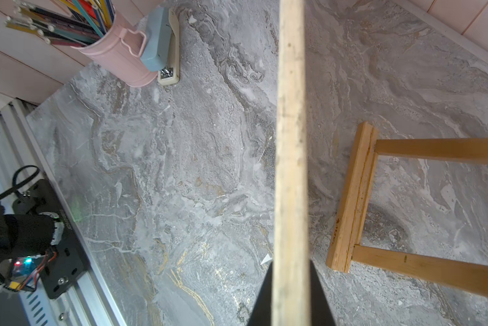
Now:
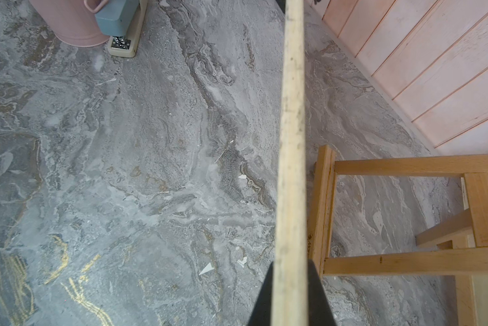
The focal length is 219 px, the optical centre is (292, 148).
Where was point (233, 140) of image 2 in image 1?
[271, 136]
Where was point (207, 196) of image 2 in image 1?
[256, 194]
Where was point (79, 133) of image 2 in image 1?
[155, 158]
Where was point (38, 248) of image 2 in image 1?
[149, 249]
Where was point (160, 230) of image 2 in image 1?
[224, 229]
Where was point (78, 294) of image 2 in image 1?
[178, 281]
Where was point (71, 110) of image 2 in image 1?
[147, 141]
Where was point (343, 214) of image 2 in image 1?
[400, 194]
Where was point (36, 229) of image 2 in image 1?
[145, 235]
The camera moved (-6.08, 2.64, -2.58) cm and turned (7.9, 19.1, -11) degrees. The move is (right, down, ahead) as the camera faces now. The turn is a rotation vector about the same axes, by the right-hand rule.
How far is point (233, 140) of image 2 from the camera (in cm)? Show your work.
In image 1: (271, 136)
Lens distortion: small
Corrected for the turn = (271, 136) rotated by (-7.9, -19.1, 11) degrees = (192, 155)
Parallax in x = 192 - 233 = -41 px
Pixels from centre = 192 - 292 = -100 px
Depth = (focal length × move right - pixels from centre × move ahead) / parallax = (219 × (-6.08) - (-100) × (-2.58)) / (-41) = (-1331.52 - 258) / (-41) = -1589.52 / (-41) = 38.8 cm
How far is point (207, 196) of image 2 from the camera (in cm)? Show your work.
In image 1: (256, 194)
Lens distortion: small
Corrected for the turn = (256, 194) rotated by (-7.9, -19.1, 11) degrees = (157, 218)
Parallax in x = 157 - 207 = -50 px
Pixels from centre = 157 - 292 = -135 px
Depth = (focal length × move right - pixels from centre × move ahead) / parallax = (219 × (-6.08) - (-135) × (-2.58)) / (-50) = (-1331.52 - 348.3) / (-50) = -1679.82 / (-50) = 33.6 cm
